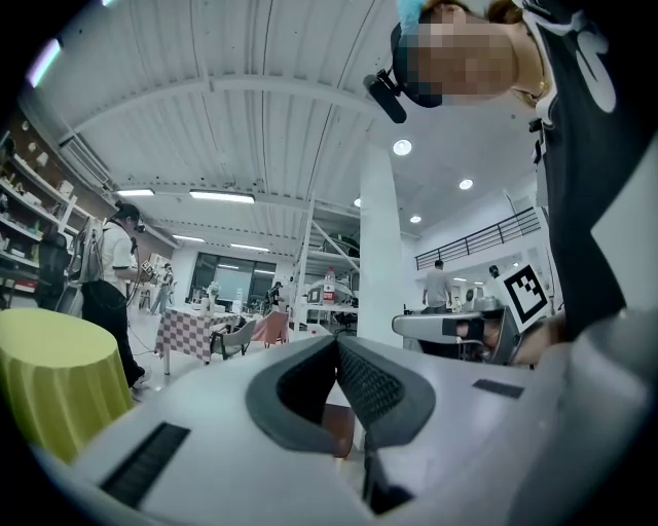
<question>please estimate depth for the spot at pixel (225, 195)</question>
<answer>Somewhere near 2157 mm.</answer>
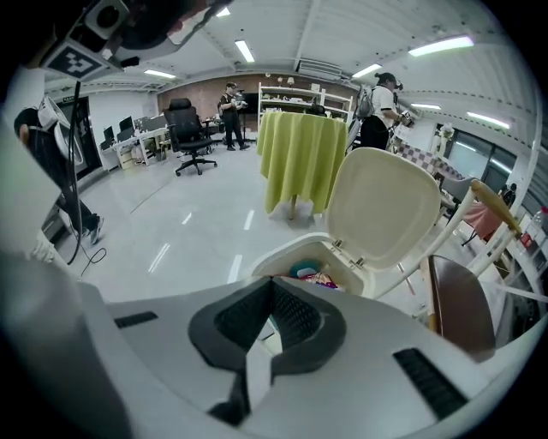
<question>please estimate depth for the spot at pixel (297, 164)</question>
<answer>Somewhere near 731 mm.</answer>
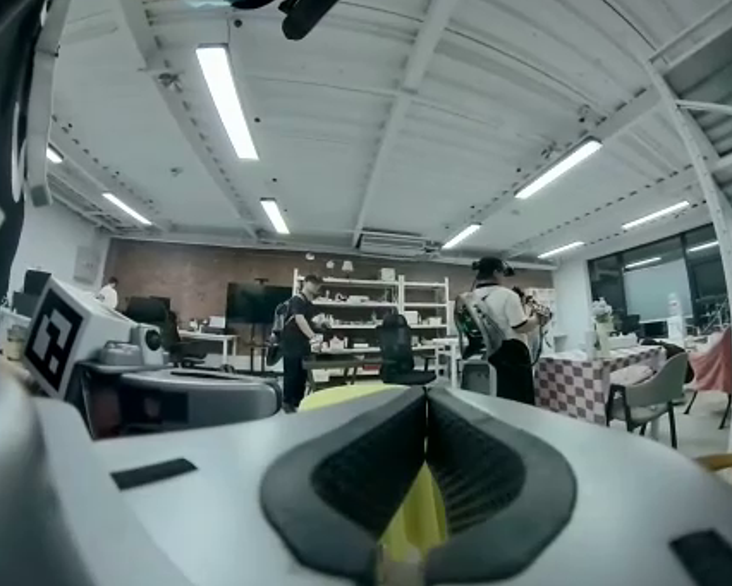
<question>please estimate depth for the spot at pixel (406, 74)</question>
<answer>Somewhere near 1505 mm.</answer>
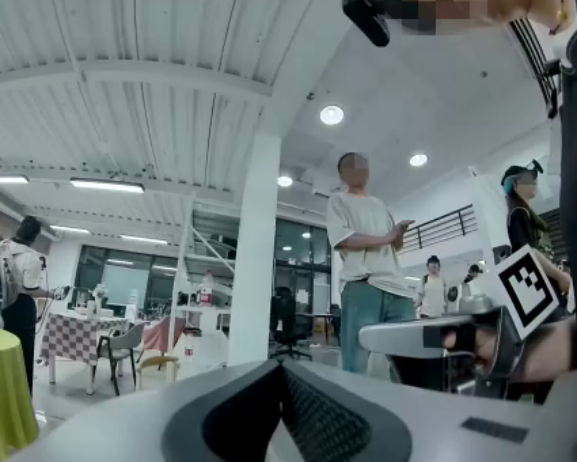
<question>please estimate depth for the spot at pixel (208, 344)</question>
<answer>Somewhere near 1927 mm.</answer>
